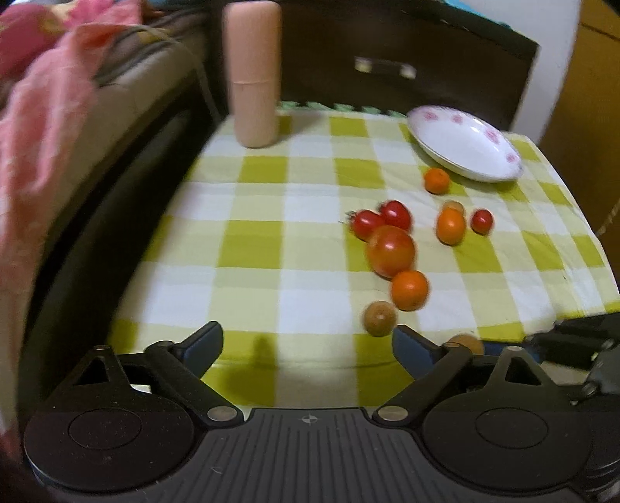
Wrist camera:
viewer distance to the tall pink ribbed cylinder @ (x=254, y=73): 27.0 cm.
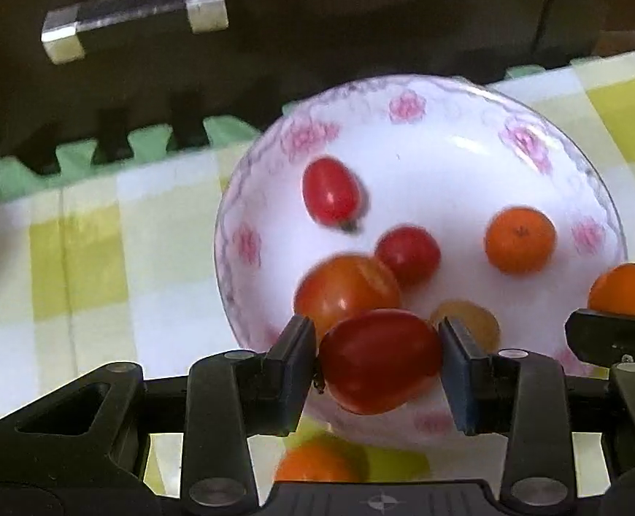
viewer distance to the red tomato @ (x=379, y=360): 14.2 cm.
